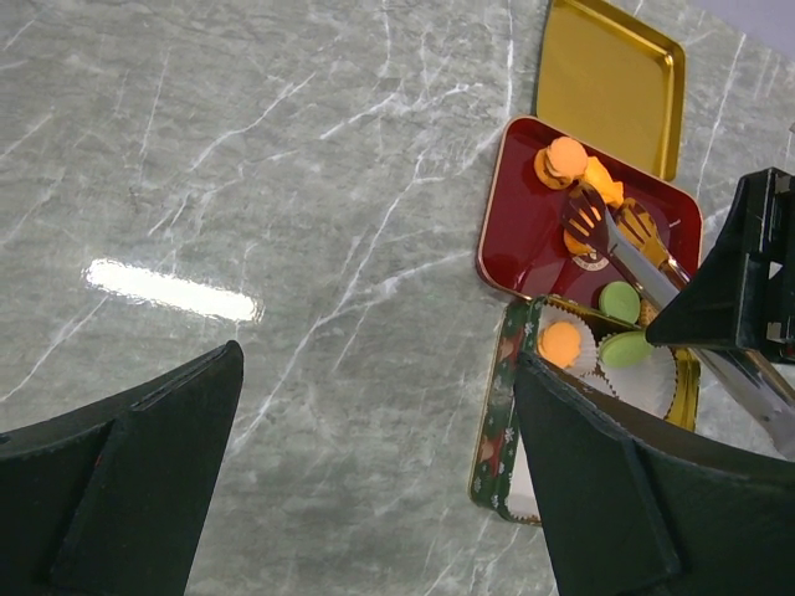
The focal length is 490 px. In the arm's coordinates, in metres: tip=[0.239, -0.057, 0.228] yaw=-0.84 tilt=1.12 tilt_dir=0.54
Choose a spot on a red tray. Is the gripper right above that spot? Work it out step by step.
Red tray: at (526, 261)
Going straight down, the gripper lands at: (280, 380)
Error right in the image: about 0.206 m
Error up in the image: about 0.110 m
Image right, in the arm's axes = (cos(yaw), sin(yaw)) = (cos(-0.84), sin(-0.84)) = (0.667, -0.745)
Image up, in the arm's axes = (-sin(yaw), cos(yaw)) = (0.745, 0.667)
Move = error right * image right + error up * image up = 0.206 * (0.667, -0.745) + 0.110 * (0.745, 0.667) = (0.219, -0.080) m
New position = tip + move = (0.239, -0.057) + (0.219, -0.080) = (0.458, -0.137) m
Distance to move = sqrt(0.219^2 + (-0.080)^2) = 0.233 m
Lined up (within 0.02 m)? 0.233 >= 0.02, so no
